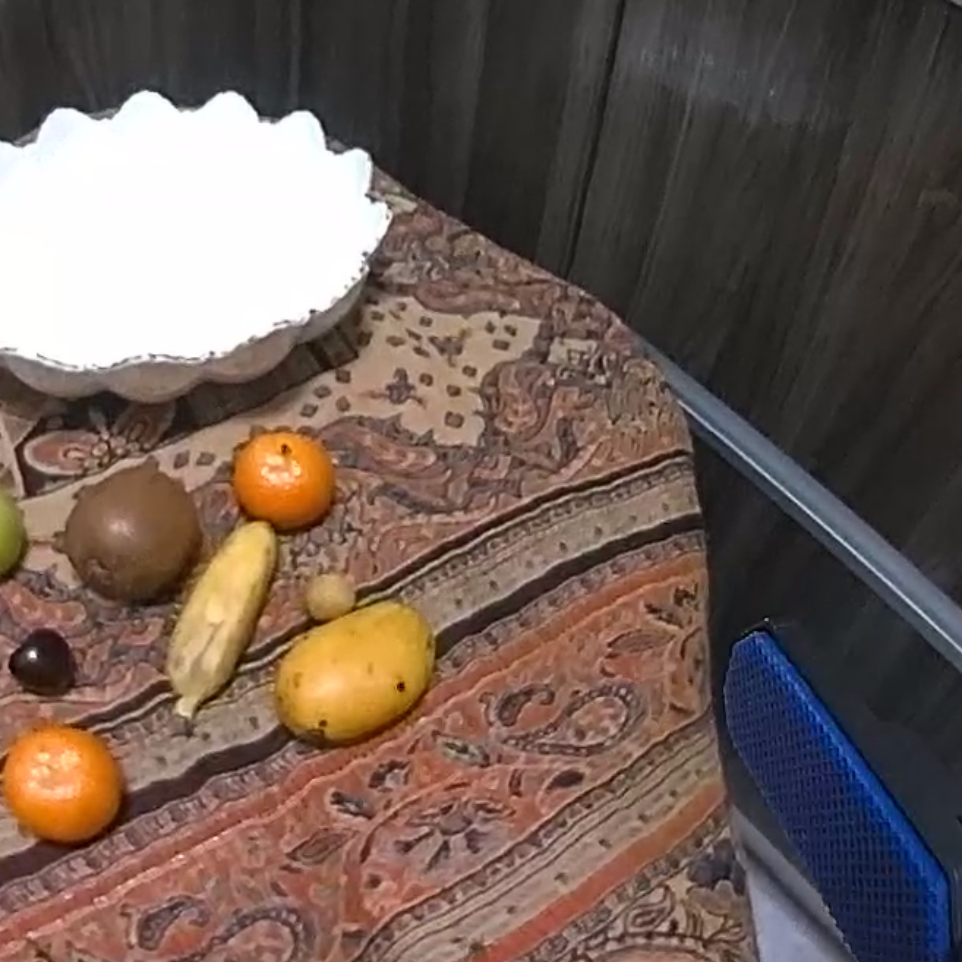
Input: To put the brown round fruit located at (x=133, y=532) at the image centre by sliding the object itself, should it move right or left?
A: left
B: right
Output: B
Input: If the mango were pushed directly away from the brown round fruit located at (x=133, y=532), would it move to the left or right in the image?
A: left
B: right
Output: B
Input: If the white scalloped bowl located at (x=150, y=271) were pushed sideways toward the image's middle, would it go left or right?
A: right
B: left
Output: A
